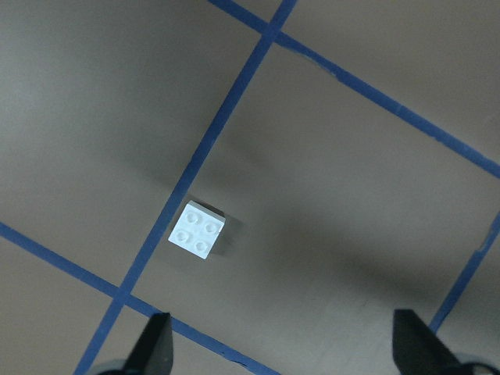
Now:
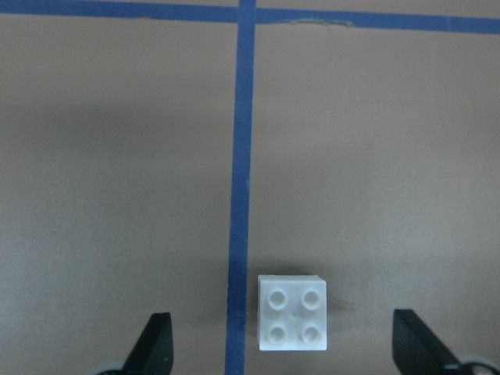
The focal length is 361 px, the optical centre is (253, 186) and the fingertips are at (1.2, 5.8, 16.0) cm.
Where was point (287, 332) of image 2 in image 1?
[187, 238]
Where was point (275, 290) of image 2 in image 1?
[192, 213]
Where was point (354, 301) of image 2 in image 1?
[237, 242]
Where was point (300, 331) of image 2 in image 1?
[195, 241]
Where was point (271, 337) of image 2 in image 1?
[176, 237]
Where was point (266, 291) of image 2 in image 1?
[187, 211]
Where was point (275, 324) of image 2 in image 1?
[183, 231]
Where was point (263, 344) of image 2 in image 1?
[171, 238]
